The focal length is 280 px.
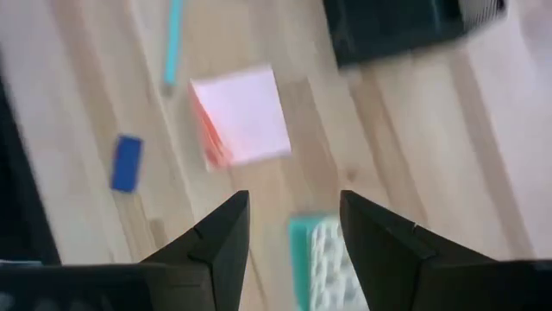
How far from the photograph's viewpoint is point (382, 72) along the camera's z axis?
0.772ft

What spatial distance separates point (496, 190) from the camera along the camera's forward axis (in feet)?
0.754

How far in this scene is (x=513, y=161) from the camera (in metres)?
0.228

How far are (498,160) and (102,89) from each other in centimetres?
35.1

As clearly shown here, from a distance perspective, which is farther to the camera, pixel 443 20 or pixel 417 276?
pixel 443 20

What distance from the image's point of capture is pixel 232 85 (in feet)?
0.797

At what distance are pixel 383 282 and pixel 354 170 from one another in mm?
170

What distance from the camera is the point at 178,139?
253mm

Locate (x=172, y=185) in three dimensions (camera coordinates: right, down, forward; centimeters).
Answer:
(-9.2, 2.7, 25.4)

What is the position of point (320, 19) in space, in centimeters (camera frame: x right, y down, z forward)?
(3.9, -11.6, 23.9)

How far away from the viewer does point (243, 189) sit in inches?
9.77

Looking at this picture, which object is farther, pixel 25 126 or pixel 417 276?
pixel 25 126

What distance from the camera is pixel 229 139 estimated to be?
0.798ft

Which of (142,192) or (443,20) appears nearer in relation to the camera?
(443,20)

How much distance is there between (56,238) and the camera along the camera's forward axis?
0.266 metres

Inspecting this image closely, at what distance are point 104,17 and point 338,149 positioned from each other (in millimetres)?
244

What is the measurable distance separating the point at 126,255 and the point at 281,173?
165mm
